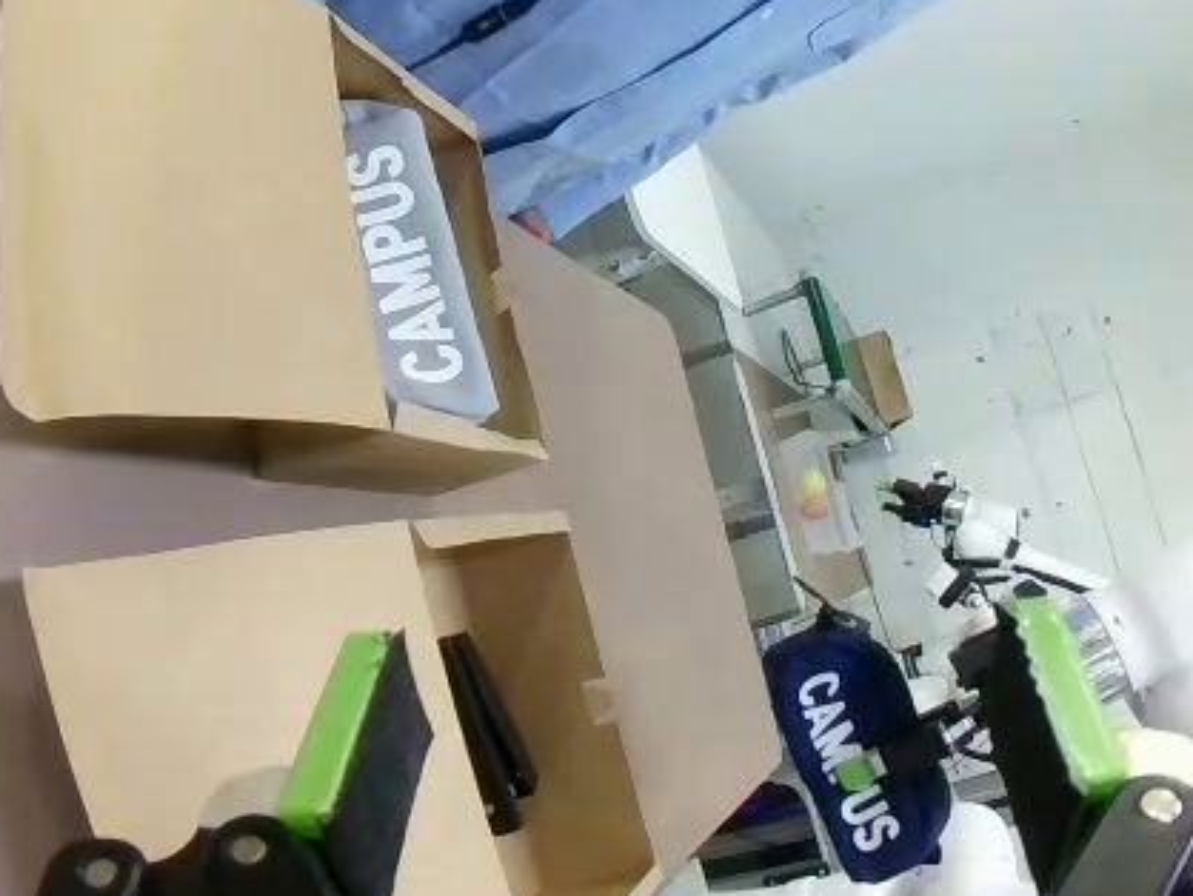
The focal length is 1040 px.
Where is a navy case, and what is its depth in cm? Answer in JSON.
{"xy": [860, 726], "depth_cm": 75.0}
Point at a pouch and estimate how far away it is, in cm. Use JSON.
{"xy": [420, 266], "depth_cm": 54.1}
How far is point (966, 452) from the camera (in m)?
3.508
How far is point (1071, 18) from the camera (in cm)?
297.0
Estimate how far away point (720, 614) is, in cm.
116.1
